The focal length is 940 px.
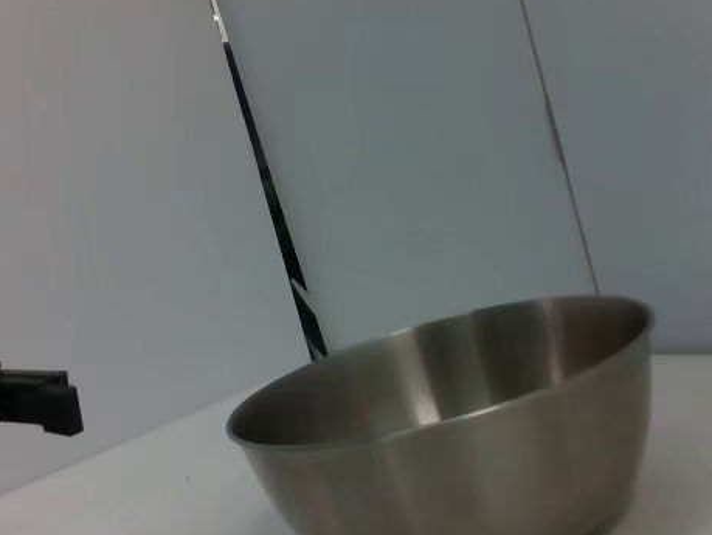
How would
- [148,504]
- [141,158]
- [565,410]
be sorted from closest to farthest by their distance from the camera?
[565,410], [148,504], [141,158]

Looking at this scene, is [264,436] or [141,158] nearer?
[264,436]

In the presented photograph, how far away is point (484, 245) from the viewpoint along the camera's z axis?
812 mm

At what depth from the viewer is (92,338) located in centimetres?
91.5

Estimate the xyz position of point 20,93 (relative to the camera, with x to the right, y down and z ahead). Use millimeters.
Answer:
(-316, -164, 892)

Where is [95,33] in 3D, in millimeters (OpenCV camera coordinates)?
(-260, -234, 941)

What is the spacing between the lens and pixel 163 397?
95.3cm

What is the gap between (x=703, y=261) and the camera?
2.140 ft

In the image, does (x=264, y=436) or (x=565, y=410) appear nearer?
(x=565, y=410)

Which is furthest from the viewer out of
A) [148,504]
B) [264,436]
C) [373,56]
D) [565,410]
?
[373,56]

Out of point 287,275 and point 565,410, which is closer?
point 565,410

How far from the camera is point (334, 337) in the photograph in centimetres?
103.8

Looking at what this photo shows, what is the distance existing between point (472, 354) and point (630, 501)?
0.486 ft

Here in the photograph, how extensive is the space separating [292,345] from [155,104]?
0.30 metres

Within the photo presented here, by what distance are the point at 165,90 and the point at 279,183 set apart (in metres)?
0.16

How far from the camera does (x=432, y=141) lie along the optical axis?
82.4 cm

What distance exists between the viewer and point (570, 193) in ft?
2.37

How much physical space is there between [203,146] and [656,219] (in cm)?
51.0

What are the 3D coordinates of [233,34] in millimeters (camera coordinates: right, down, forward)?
(-132, -251, 1016)

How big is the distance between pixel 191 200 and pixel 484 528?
65.7 cm

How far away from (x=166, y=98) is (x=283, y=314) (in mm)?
263

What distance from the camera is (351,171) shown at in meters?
0.93

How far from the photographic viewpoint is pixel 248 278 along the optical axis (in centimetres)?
102.1
